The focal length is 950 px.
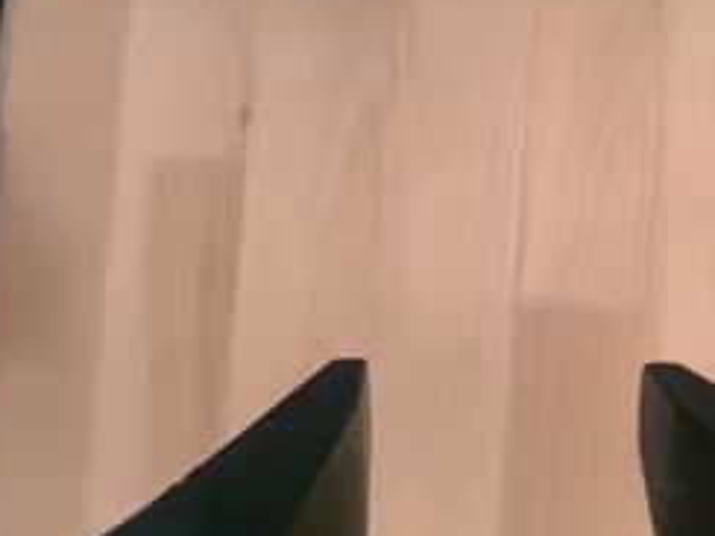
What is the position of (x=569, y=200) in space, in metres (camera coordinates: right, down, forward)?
(0.071, -0.022, 0.310)

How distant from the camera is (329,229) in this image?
0.324 metres

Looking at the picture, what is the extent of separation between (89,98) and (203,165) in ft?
0.163

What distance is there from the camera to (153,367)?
13.07 inches

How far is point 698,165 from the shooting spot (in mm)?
303

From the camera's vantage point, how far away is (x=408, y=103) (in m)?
0.322

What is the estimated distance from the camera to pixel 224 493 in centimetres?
7.3

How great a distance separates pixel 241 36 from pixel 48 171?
84 millimetres

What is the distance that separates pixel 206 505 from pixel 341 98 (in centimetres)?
26.6

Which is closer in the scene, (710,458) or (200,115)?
(710,458)

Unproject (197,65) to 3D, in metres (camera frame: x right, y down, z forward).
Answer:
(-0.055, -0.071, 0.337)

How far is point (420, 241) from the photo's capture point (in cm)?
31.8

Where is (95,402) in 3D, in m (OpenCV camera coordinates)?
(-0.090, 0.046, 0.335)

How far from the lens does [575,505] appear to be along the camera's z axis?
30.2 cm

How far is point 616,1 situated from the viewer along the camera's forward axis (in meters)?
0.312

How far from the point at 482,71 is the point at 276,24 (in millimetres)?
74

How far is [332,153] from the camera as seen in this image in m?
0.326

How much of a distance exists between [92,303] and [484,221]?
0.139 m

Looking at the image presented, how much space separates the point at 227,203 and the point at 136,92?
5.3 centimetres

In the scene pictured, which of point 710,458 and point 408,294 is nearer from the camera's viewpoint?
point 710,458

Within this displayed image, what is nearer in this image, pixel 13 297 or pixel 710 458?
pixel 710 458
